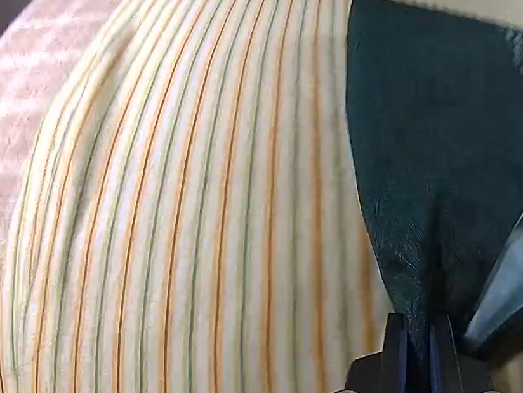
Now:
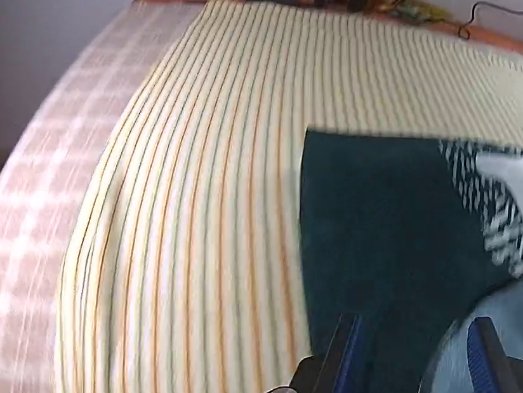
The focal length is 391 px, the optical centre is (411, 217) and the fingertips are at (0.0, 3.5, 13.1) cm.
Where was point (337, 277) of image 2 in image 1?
[384, 141]
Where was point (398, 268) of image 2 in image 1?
[459, 140]
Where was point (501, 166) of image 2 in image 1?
out of view
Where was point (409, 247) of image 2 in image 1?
[471, 120]
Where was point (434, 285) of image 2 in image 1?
[500, 162]
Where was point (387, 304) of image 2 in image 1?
[445, 177]
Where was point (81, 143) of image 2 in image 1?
[90, 7]
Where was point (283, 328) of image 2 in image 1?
[308, 196]
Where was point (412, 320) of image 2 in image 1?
[477, 192]
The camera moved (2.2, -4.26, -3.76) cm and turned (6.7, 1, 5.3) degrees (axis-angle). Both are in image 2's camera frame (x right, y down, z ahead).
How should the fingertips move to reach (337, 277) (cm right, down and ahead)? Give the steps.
Same point in image 1: (384, 141)
Lens distortion: small
Without the rotation = (384, 141) rotated by (-6.7, -1, -5.3) degrees = (373, 191)
Parallax in y = 191 - 277 = -86 px
Pixels from centre = 191 - 217 = -26 px
Depth = (focal length * move down - pixels from centre * move ahead) / parallax = (391 * (-4.26) - (-26) * (-3.76)) / (-86) = (-1665.66 - 97.76) / (-86) = -1763.42 / (-86) = 20.5 cm
Right of the camera = (x - centre x) * depth / focal length = (337 - 411) * 20.5 / 391 = -3.9 cm
Down from the camera = (y - centre y) * depth / focal length = (277 - 217) * 20.5 / 391 = 3.1 cm
Offset = (right, down, depth) - fingertips = (-3.9, 3.1, 20.5) - (0.0, 3.5, 13.1) = (-3.9, -0.4, 7.4) cm
Between the fingers? no
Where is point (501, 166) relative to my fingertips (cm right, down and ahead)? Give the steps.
Same point in image 1: out of view, so can't triangulate
Depth: about 28.4 cm
Right of the camera: about 6.7 cm
Down from the camera: about -3.8 cm
Offset = (right, down, depth) - fingertips = (6.7, -3.8, 28.4) - (0.0, 3.5, 13.1) = (6.7, -7.3, 15.3) cm
Between the fingers? no
